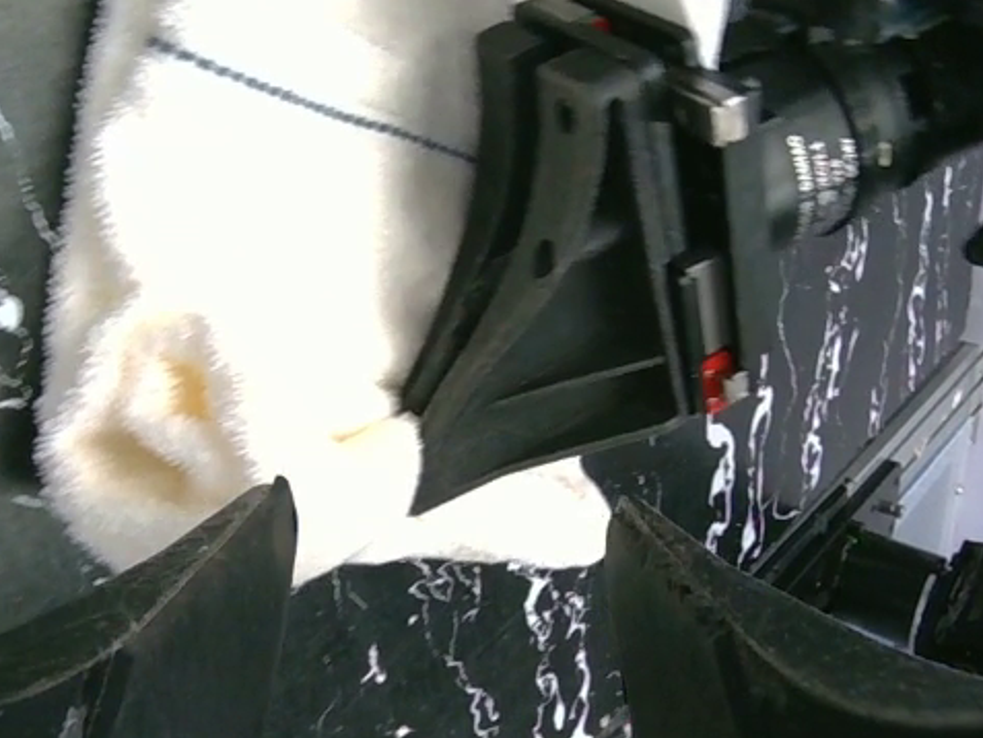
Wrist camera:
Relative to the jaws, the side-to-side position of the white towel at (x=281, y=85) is 37 millimeters left.
